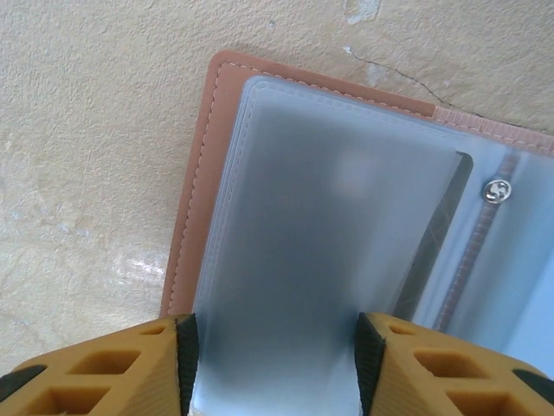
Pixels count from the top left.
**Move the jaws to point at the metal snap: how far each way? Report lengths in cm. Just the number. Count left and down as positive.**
(-5.6, -3.7)

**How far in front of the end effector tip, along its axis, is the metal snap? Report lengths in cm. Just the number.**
1.0

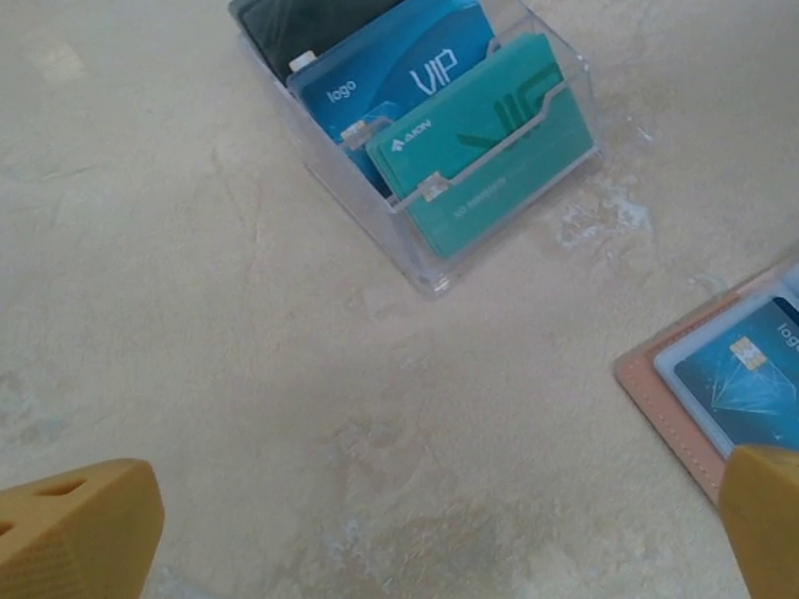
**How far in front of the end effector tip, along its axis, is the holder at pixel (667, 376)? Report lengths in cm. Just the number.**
9.9

